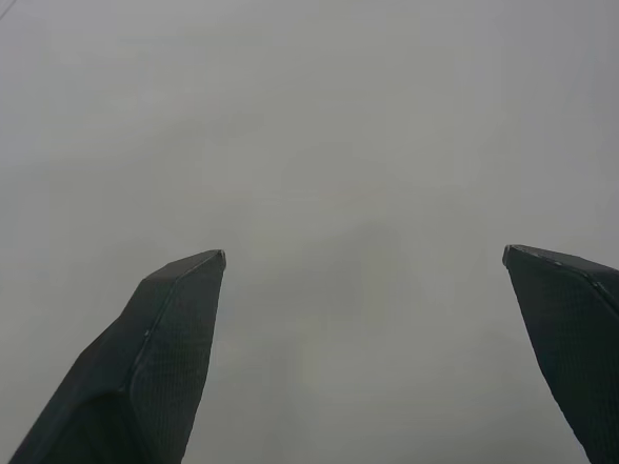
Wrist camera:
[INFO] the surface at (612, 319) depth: 2.5 inches
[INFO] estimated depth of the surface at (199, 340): 3.2 inches
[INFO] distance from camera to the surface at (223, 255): 3.9 inches
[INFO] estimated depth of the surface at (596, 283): 2.7 inches
